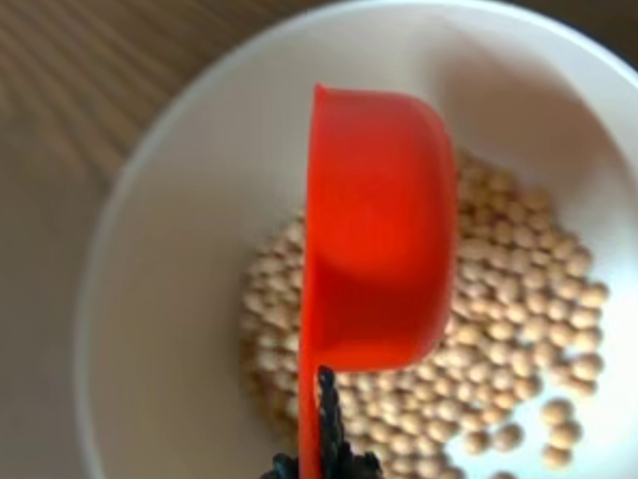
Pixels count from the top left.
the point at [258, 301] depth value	237 mm
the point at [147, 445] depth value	198 mm
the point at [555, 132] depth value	183 mm
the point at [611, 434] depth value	186 mm
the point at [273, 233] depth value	239 mm
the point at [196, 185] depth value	214 mm
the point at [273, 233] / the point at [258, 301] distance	24 mm
